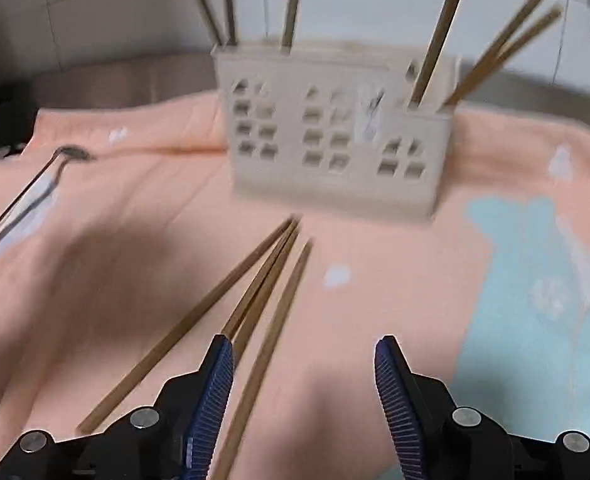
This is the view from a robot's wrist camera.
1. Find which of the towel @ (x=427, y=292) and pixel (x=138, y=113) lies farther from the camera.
pixel (x=138, y=113)
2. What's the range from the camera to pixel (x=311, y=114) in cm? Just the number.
29
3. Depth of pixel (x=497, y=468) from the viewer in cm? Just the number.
6
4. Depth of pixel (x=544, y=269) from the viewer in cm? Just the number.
28
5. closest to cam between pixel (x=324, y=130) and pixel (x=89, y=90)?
pixel (x=324, y=130)
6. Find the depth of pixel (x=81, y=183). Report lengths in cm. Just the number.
40
